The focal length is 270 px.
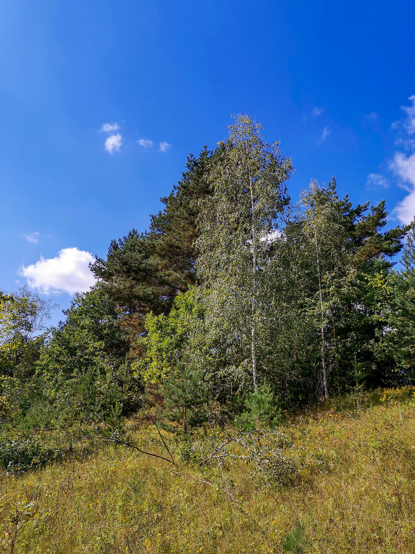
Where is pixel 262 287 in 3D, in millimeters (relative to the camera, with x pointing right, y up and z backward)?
(2025, -387, -10067)

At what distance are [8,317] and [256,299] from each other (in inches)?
514

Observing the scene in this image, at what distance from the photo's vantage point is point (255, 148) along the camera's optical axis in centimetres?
1132

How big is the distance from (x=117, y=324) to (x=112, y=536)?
18890 millimetres

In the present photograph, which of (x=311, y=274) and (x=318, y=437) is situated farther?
(x=311, y=274)

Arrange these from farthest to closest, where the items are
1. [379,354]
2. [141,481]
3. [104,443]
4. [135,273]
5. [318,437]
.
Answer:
[135,273]
[379,354]
[104,443]
[318,437]
[141,481]

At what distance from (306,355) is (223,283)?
6.74 metres

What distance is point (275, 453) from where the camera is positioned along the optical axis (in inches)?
211

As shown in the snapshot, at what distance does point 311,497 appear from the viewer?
446 cm

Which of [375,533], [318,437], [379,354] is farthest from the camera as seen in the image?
[379,354]

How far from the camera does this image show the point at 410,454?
511cm

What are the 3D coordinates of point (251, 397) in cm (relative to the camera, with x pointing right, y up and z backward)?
(139, -378, -869)

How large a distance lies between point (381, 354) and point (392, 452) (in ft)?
34.3

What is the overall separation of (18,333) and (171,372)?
11.2 meters

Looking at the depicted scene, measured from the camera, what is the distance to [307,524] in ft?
12.1

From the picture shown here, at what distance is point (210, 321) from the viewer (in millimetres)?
9960

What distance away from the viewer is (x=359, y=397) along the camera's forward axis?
12007mm

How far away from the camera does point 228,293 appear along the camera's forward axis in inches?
385

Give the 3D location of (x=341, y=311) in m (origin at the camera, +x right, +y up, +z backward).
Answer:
(6.89, -1.73, -14.01)

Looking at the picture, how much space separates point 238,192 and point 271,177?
1456 mm

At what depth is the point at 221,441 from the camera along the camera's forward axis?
7562mm

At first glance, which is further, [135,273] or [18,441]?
[135,273]

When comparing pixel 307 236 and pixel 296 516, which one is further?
pixel 307 236
